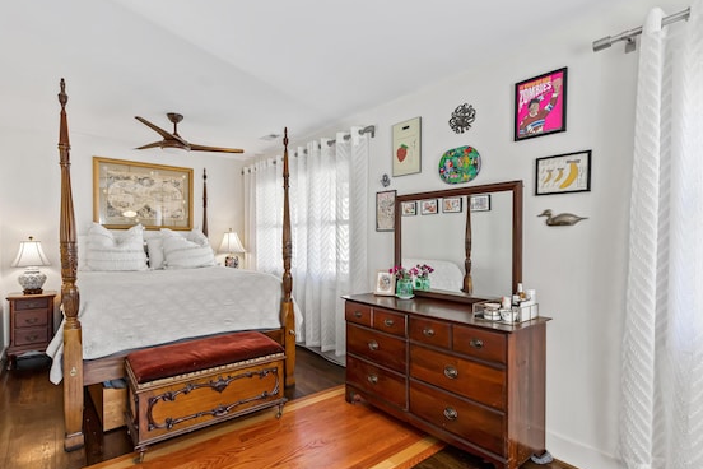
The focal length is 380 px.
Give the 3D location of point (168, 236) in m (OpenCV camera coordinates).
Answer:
(-2.12, 0.02, 4.25)

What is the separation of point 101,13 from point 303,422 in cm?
279

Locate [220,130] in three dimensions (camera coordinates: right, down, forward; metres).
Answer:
(-1.48, -1.17, 4.17)

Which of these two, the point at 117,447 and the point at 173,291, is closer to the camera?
the point at 117,447

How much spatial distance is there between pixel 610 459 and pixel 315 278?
8.92 feet

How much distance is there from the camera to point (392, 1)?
1.95 m

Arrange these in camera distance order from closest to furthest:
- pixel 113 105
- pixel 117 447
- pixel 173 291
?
pixel 117 447 → pixel 173 291 → pixel 113 105

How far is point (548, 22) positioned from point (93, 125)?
167 inches

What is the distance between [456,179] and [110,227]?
4100 millimetres

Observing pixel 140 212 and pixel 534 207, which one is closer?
pixel 534 207

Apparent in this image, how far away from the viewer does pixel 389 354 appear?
2.47 meters

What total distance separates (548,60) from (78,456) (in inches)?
138

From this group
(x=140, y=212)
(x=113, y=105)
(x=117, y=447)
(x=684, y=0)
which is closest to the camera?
(x=684, y=0)

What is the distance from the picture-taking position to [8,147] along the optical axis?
387cm

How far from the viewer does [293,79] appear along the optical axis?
293 cm

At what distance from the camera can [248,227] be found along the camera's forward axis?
17.8 feet

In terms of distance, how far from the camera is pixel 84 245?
4.09 metres

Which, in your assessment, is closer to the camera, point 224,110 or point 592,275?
point 592,275

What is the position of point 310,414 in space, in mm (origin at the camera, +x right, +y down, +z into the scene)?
(-295, 1266, 2624)

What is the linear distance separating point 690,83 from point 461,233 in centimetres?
133

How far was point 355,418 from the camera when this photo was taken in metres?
2.57

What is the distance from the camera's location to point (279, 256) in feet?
15.5

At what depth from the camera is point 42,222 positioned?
4.05 m
